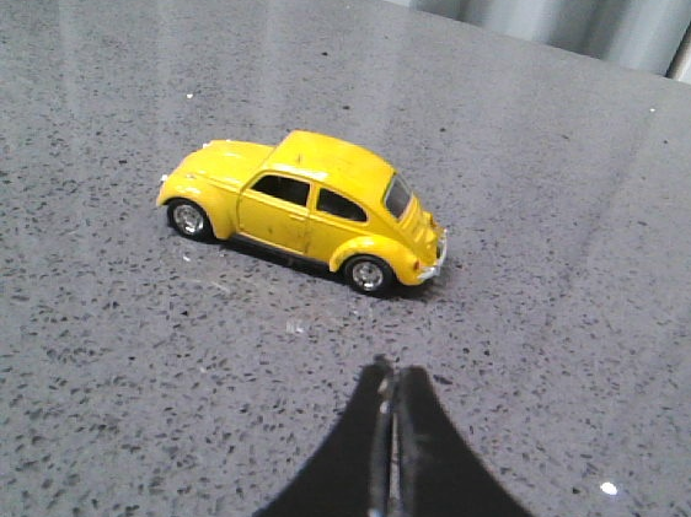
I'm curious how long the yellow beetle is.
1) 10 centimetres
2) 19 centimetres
1) 10 centimetres
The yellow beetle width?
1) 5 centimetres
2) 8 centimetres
1) 5 centimetres
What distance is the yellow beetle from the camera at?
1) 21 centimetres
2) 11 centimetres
1) 21 centimetres
